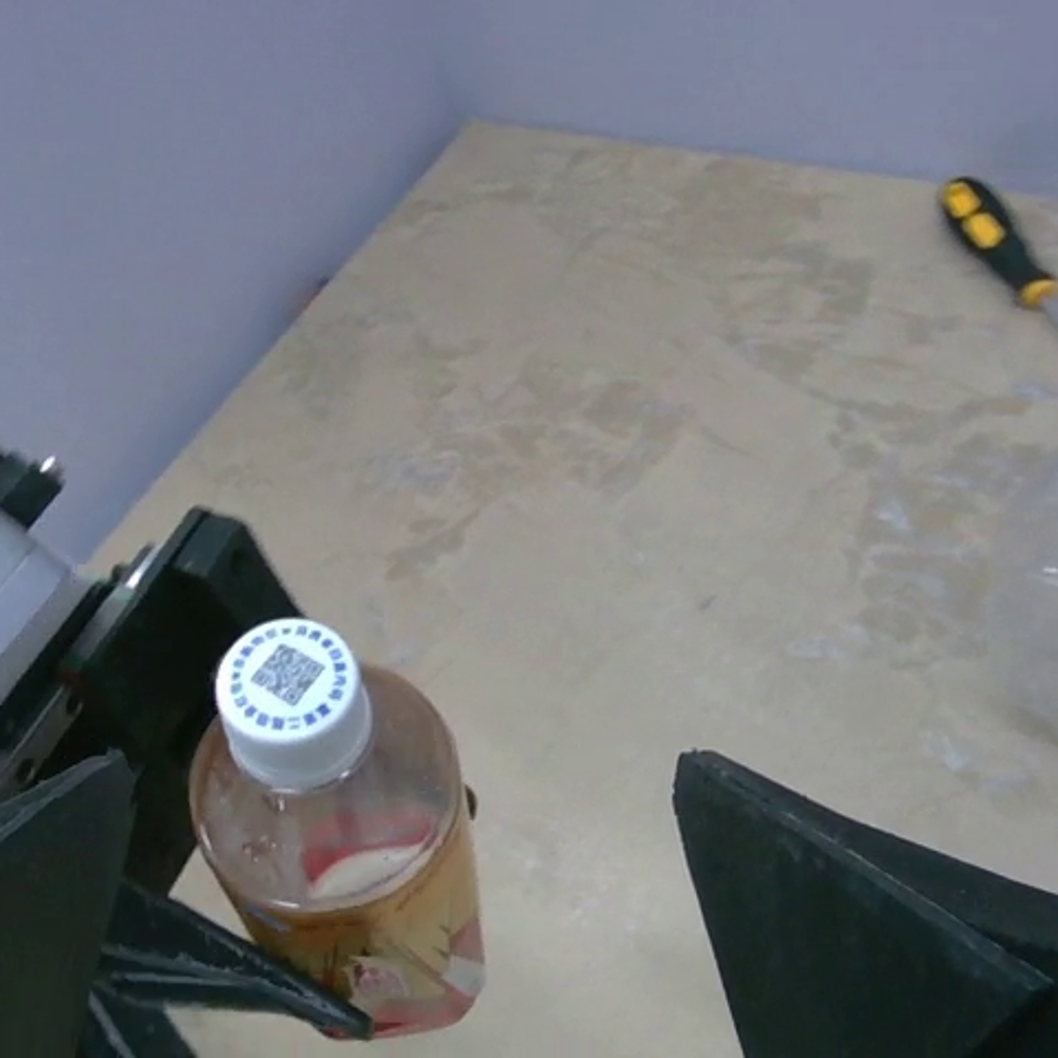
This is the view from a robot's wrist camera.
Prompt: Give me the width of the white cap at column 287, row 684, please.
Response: 29 millimetres.

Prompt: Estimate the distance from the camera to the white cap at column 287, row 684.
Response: 195 millimetres.

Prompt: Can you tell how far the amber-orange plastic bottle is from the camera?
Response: 212 millimetres.

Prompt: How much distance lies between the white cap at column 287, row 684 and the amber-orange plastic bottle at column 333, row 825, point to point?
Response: 39 millimetres.

